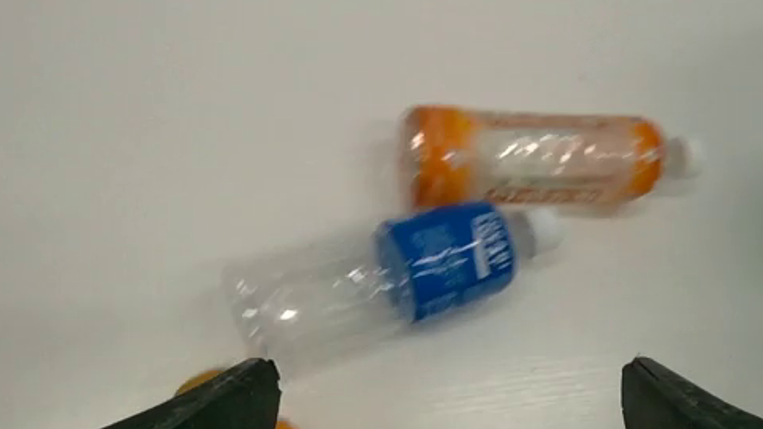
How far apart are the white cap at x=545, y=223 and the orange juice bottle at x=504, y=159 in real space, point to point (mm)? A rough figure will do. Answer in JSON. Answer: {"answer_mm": 48}
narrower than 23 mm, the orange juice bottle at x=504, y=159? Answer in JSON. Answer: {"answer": false}
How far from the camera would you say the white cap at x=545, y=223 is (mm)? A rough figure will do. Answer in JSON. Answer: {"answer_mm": 393}
